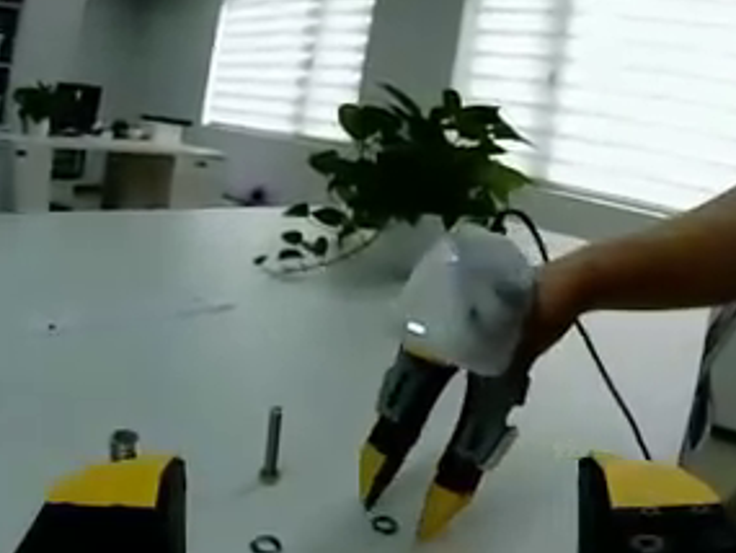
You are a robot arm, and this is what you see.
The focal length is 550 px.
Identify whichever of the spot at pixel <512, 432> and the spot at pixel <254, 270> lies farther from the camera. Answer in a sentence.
In terms of distance to the camera, between the spot at pixel <512, 432> and the spot at pixel <254, 270> the larger belongs to the spot at pixel <254, 270>.
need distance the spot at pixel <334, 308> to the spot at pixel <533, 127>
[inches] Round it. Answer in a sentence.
Measured in 3D, the distance from the spot at pixel <334, 308> to the spot at pixel <533, 127> is 65in.
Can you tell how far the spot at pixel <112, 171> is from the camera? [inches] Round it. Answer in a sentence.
Seen from the camera, the spot at pixel <112, 171> lies at a depth of 115in.
